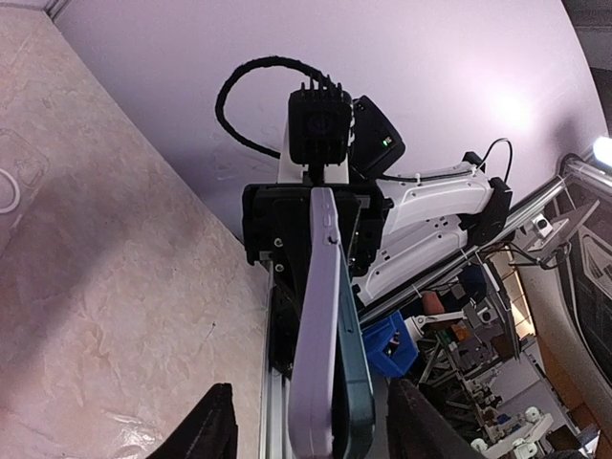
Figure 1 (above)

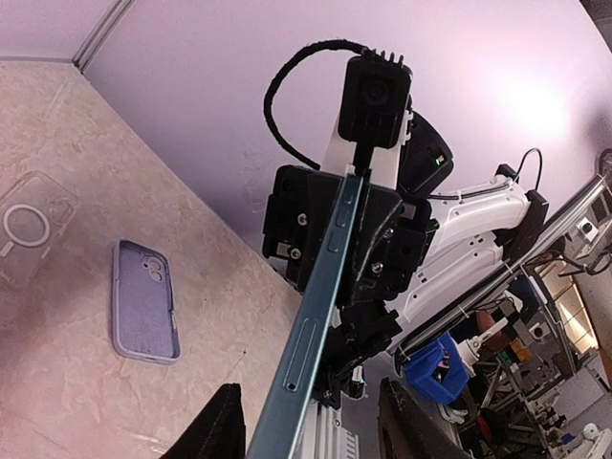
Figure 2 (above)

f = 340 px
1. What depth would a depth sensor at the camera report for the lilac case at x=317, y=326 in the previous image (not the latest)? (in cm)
10.1 centimetres.
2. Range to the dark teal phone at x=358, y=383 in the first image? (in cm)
8.6 centimetres.
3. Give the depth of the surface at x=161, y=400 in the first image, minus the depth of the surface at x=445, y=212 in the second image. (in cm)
-7.4 centimetres.
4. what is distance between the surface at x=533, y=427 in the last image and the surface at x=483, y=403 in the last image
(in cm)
66.7 centimetres.
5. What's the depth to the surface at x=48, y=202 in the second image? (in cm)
30.5 centimetres.
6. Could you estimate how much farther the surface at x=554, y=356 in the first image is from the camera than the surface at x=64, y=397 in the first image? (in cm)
329.9 centimetres.
